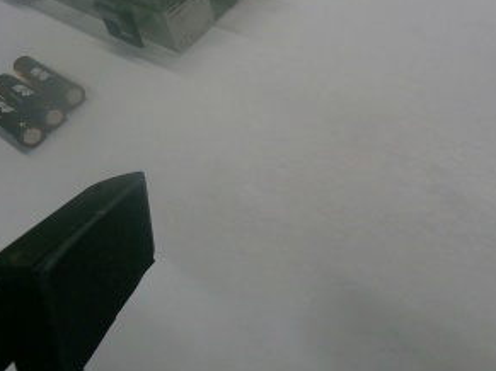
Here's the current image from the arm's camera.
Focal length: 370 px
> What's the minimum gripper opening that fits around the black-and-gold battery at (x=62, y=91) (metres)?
0.016 m
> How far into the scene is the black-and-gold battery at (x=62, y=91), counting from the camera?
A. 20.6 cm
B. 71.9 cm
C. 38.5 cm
A
